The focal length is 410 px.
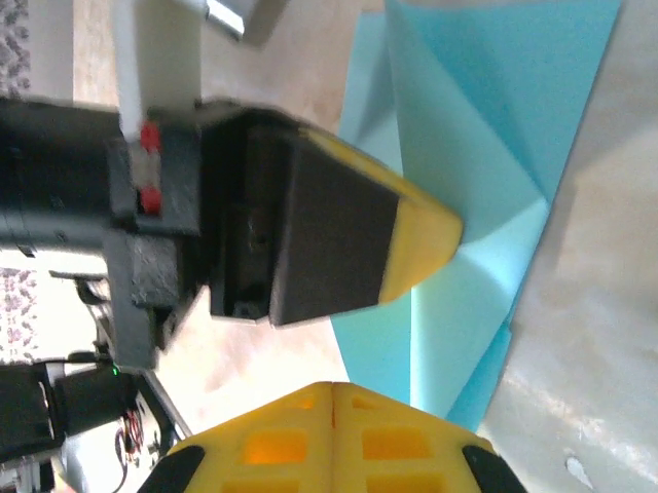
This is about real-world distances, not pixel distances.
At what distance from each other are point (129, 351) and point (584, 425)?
0.133 meters

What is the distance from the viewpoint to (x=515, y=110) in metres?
0.127

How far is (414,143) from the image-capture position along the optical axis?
15.5 cm

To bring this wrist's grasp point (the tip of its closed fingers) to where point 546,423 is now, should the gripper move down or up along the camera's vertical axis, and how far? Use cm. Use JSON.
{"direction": "down", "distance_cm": 2.1}

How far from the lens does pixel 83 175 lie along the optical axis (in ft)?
0.363

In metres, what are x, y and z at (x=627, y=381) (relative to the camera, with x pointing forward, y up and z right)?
(0.113, -0.037, 0.084)

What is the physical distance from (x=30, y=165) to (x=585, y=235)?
0.158 meters

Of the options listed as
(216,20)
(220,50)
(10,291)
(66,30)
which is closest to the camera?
(216,20)

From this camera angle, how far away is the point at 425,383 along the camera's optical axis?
162 mm

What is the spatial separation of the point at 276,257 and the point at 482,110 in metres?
0.085

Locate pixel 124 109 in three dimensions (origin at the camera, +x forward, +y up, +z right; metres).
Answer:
(0.101, 0.036, -0.051)

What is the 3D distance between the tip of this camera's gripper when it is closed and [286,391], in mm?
148

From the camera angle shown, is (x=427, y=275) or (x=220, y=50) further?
(x=220, y=50)

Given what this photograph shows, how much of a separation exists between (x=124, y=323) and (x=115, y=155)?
40 mm

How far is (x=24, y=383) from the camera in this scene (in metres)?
0.352

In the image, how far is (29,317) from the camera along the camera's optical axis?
63.7 cm

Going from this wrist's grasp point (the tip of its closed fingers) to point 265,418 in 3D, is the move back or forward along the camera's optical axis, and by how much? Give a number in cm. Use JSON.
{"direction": "back", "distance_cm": 2.0}

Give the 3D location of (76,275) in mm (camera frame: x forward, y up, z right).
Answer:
(126, -8, -79)

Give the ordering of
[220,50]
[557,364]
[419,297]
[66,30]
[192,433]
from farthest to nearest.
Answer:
[66,30], [192,433], [220,50], [419,297], [557,364]

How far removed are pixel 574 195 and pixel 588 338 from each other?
4.3 cm

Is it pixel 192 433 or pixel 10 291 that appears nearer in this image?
pixel 192 433

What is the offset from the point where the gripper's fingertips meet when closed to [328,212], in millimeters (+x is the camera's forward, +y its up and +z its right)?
(21, 46, -1)

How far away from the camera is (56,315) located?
66.3 cm

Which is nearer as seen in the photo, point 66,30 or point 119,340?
point 119,340

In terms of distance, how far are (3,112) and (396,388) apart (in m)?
0.167

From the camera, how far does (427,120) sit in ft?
0.493

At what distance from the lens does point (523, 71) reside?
124mm
